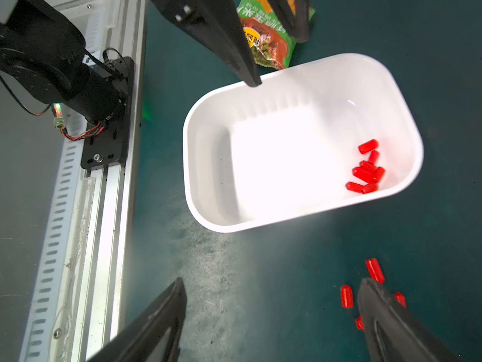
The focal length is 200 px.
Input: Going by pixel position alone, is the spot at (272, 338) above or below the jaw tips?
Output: Below.
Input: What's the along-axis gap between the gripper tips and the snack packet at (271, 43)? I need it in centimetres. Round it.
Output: Approximately 29 centimetres.
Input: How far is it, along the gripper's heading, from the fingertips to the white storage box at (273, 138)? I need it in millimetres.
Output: Approximately 234 millimetres.
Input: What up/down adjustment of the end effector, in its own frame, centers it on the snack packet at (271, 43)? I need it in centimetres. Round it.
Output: 12 centimetres up.
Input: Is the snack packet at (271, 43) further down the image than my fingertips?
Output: No.
